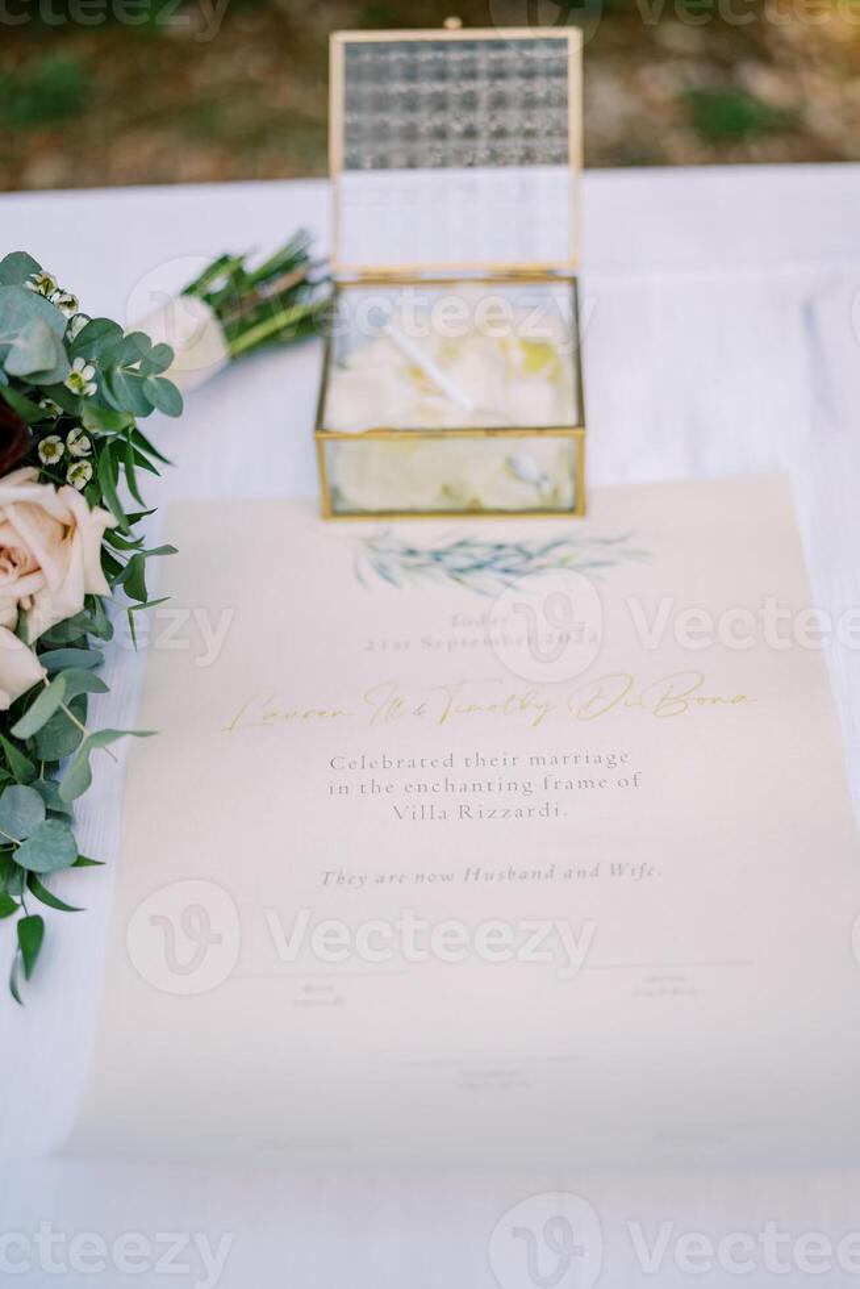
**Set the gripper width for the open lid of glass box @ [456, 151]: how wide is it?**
12.3cm.

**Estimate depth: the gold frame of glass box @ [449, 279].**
85.3cm.

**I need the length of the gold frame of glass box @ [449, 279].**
21.9cm.

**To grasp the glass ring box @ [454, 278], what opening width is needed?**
10.9cm.

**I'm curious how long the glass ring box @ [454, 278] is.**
21.8cm.

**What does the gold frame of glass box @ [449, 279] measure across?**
10.9cm.

